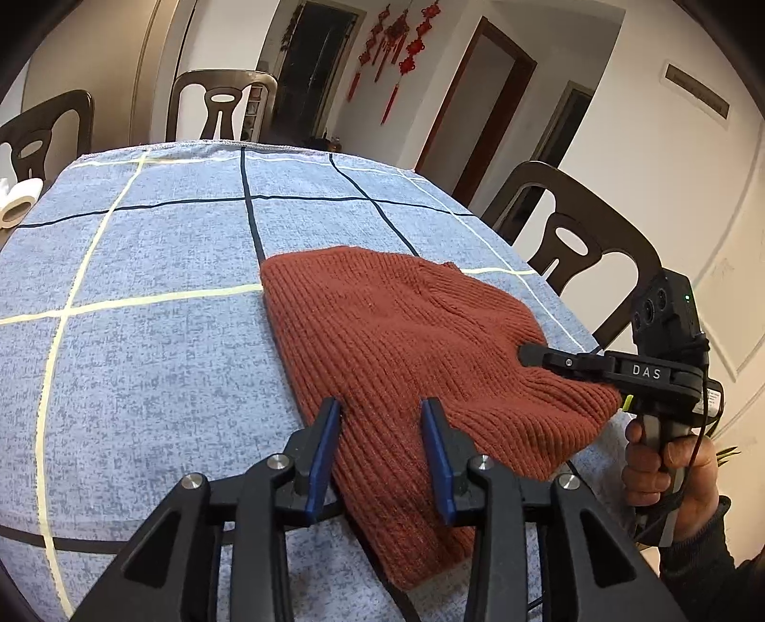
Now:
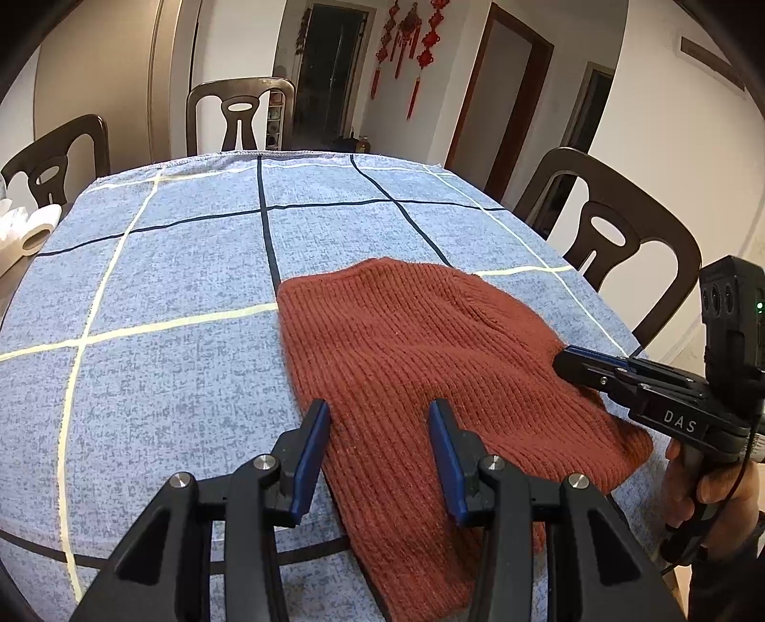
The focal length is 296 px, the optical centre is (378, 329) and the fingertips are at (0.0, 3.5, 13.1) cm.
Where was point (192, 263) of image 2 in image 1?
[179, 243]
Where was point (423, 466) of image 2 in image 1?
[406, 430]
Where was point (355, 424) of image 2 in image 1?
[340, 391]
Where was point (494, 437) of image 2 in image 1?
[463, 404]
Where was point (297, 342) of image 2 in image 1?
[283, 315]
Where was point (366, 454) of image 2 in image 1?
[353, 419]
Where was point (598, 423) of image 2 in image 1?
[555, 402]
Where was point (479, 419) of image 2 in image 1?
[449, 389]
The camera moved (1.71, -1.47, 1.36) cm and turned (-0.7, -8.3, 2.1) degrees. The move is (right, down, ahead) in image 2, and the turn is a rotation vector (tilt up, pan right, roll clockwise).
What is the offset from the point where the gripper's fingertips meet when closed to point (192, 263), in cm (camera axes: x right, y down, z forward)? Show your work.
Match in image 1: (179, 243)
Lens distortion: too large to triangulate
Depth by eye ≈ 21.2 cm
Right of the camera ≈ -15.9 cm
Down from the camera ≈ -5.6 cm
From the fingertips = (right, down, depth) − fingertips = (-15.9, -5.6, 21.2) − (0.0, 3.5, 13.1) = (-15.9, -9.1, 8.1) cm
Between the fingers? no
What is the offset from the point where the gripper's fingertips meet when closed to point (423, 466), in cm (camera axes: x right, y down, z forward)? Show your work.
Match in image 1: (406, 430)
Lens distortion: too large to triangulate
Depth by eye ≈ 11.1 cm
Right of the camera ≈ 1.8 cm
Down from the camera ≈ 5.6 cm
From the fingertips = (right, down, depth) − fingertips = (1.8, 5.6, 11.1) − (0.0, 3.5, 13.1) = (1.8, 2.1, -2.0) cm
Between the fingers? maybe
